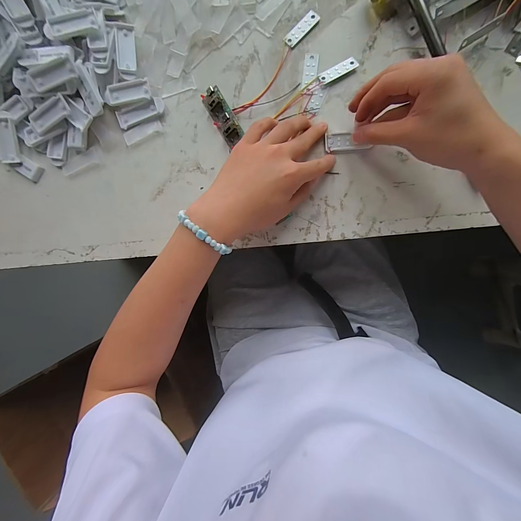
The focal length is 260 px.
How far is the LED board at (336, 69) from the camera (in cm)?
29.7
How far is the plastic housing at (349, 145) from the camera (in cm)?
30.1
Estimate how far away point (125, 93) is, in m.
0.292
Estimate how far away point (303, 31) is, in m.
0.294
